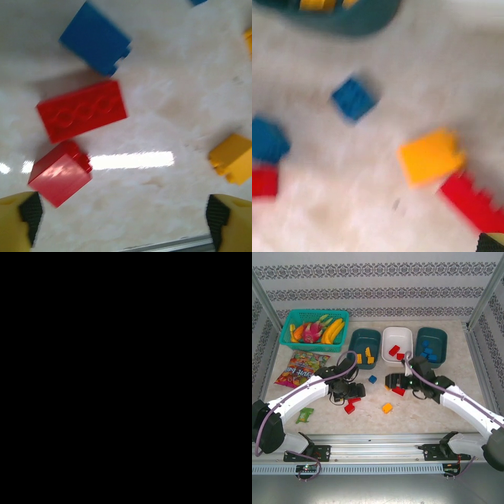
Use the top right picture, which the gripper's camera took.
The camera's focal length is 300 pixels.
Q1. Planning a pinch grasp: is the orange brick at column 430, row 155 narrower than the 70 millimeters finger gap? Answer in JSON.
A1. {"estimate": true}

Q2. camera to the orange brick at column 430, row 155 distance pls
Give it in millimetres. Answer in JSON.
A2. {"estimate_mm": 218}

